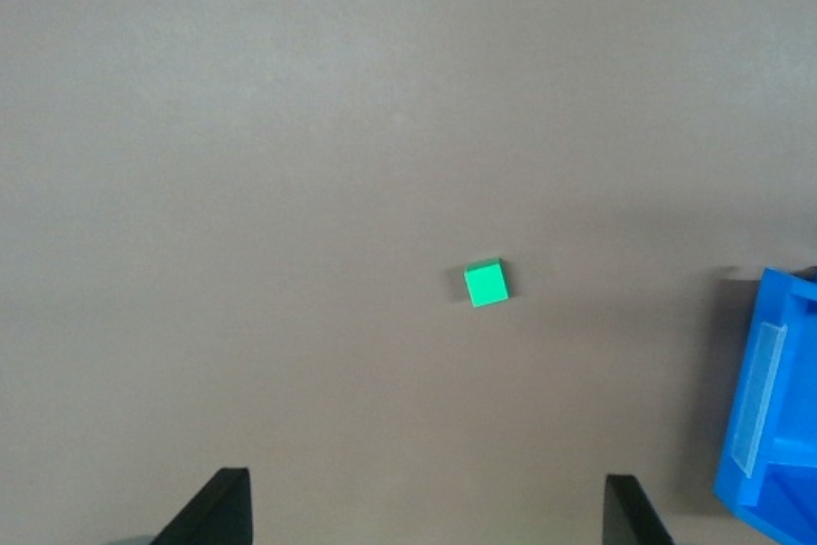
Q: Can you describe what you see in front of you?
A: A small green cube sits on a plain greyish-brown surface, with part of a blue bin at the right edge and two dark gripper fingers at the bottom.
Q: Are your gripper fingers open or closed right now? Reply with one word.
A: Open
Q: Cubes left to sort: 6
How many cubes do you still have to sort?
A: 6 cubes
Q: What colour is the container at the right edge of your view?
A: Bright blue
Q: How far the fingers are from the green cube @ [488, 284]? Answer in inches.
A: 16.7 inches
